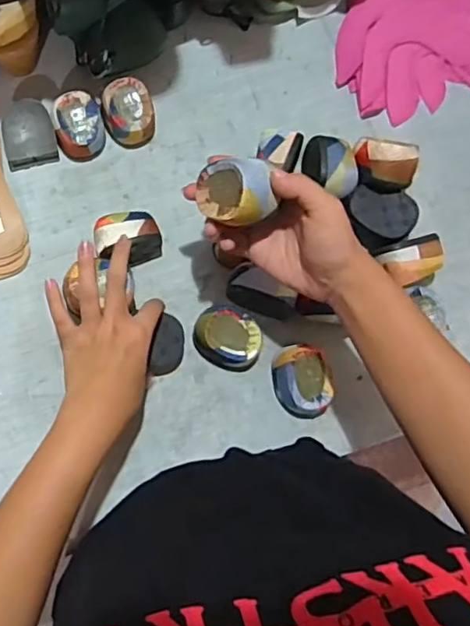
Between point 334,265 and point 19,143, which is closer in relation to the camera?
point 334,265

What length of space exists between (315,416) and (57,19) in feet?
1.40

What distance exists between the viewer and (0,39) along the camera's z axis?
1.496 feet

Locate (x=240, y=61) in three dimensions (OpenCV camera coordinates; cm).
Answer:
(0.2, -26.8, 62.3)

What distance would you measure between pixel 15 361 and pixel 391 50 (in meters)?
0.49

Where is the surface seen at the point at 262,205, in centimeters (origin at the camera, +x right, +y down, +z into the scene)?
(1.5, -7.7, 42.3)

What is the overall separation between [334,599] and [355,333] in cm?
23.3

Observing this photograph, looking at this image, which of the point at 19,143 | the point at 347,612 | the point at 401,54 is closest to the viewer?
the point at 347,612

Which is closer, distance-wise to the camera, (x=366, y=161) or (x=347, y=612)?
(x=347, y=612)

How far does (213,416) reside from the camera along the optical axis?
0.57 meters

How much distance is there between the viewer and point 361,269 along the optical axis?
0.43 meters

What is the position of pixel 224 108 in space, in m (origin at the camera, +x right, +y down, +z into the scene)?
(-0.014, -0.216, 0.617)

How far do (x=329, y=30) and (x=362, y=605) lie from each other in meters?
0.57

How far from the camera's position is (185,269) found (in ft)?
1.91

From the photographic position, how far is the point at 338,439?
0.58 meters

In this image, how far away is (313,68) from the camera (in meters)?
0.64

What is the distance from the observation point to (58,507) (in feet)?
1.34

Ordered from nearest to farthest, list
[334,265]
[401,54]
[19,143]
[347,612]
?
1. [347,612]
2. [334,265]
3. [19,143]
4. [401,54]

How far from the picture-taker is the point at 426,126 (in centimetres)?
64.1

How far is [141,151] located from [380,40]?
0.27 meters

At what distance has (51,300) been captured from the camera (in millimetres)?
471

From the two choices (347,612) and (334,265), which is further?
(334,265)

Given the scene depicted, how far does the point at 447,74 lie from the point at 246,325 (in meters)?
0.34
